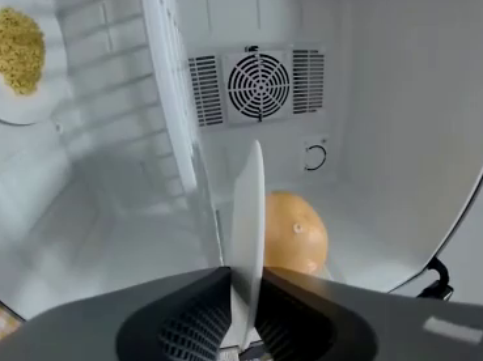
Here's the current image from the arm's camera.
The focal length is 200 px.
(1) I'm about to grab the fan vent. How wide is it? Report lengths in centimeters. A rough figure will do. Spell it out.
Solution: eight centimetres
